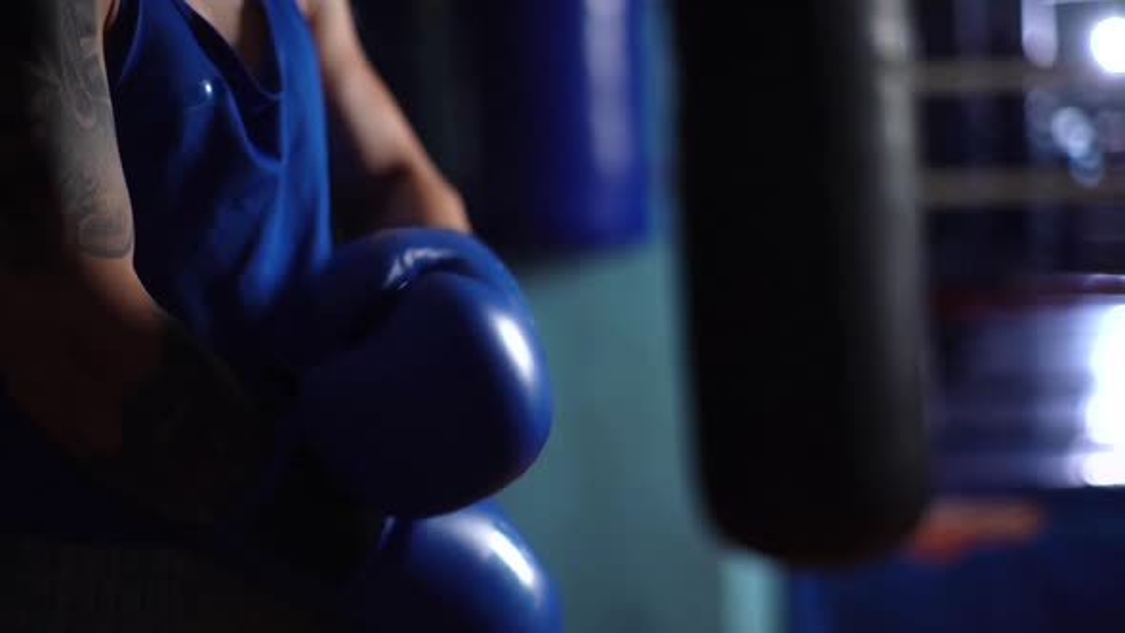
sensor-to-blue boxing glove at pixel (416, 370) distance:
1.2 meters
